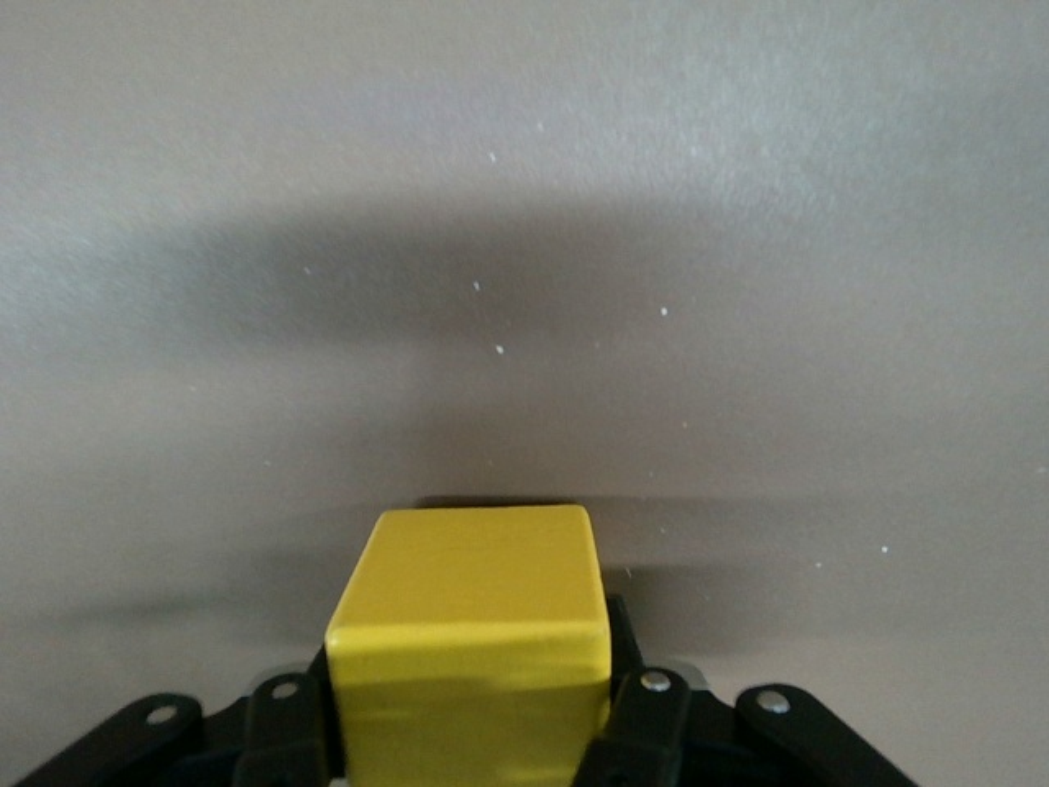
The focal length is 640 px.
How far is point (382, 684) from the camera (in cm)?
11.7
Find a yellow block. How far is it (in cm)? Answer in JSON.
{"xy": [467, 643], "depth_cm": 11.5}
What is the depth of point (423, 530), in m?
0.149
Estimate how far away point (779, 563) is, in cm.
16.2
